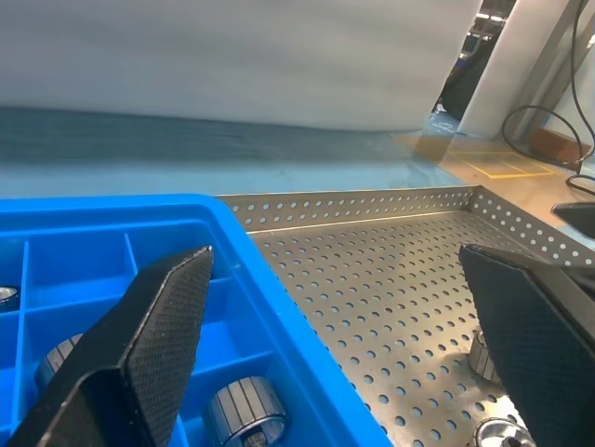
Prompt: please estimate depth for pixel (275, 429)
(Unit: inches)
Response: 6.5 in

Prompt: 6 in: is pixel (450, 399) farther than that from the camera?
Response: yes

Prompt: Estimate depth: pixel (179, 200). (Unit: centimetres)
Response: 26.1 cm

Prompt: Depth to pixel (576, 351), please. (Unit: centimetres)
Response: 6.1 cm

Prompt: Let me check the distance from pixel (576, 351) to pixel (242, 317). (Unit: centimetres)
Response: 17.8 cm

